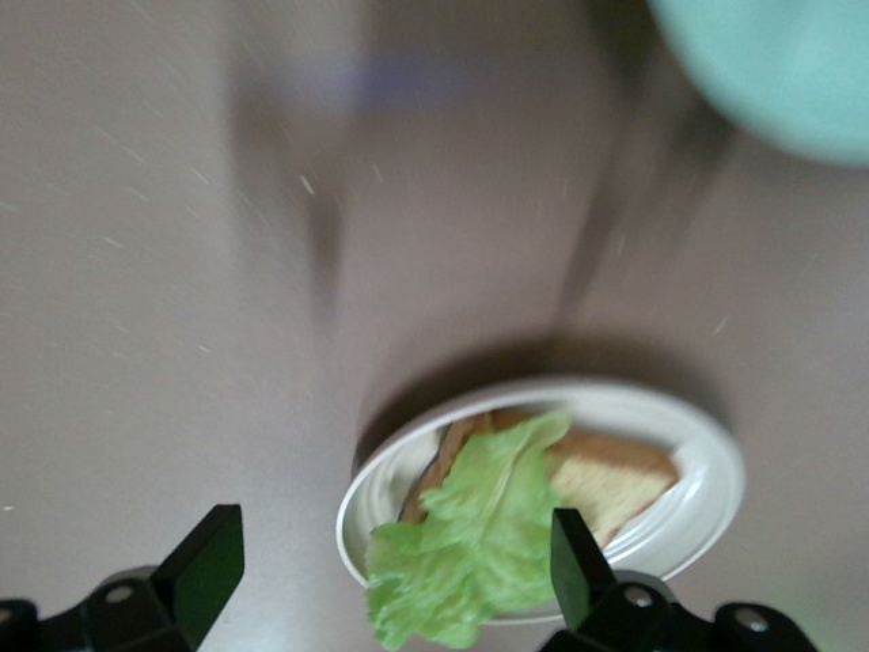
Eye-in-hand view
The off-center distance of the mint-green plate at (801,68) from the gripper centerline is 114 millimeters to the right.
The off-center distance of the beige plate at (709,476) from the gripper centerline is 145 millimeters to the right.
The off-center distance of the ruffled green lettuce leaf at (481,537) from the gripper centerline is 32 millimeters to the right.
